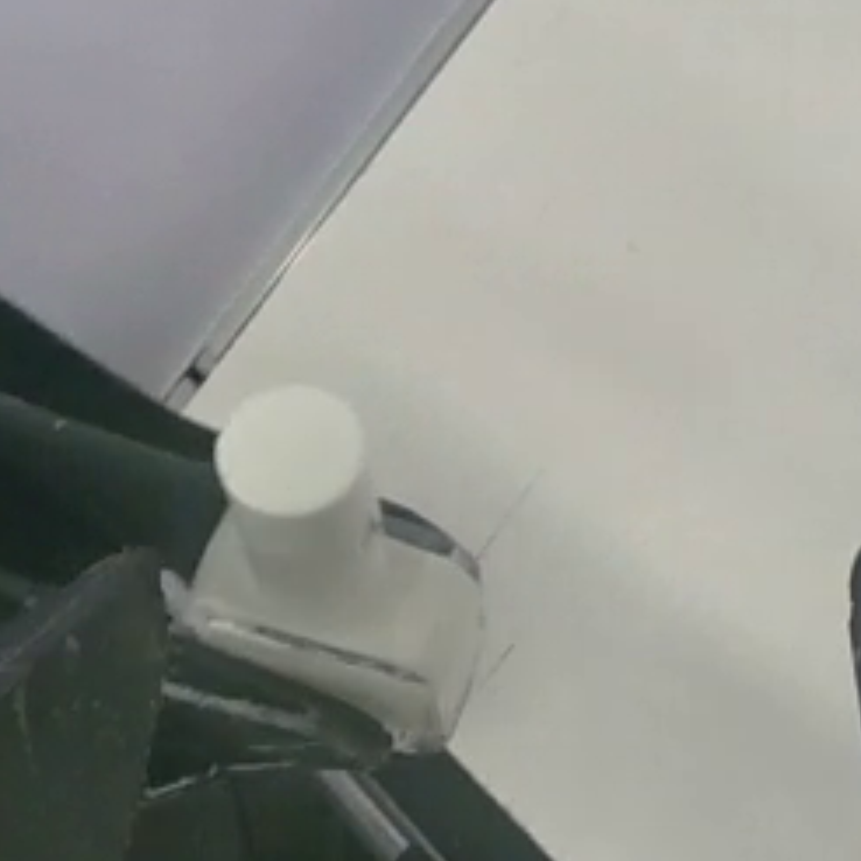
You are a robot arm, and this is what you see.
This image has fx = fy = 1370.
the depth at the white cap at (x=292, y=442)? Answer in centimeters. 16
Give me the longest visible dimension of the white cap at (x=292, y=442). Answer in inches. 1
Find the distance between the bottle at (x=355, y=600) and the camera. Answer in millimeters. 167
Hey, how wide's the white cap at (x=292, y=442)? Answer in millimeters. 16
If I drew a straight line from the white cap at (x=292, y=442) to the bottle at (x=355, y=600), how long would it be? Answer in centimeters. 2
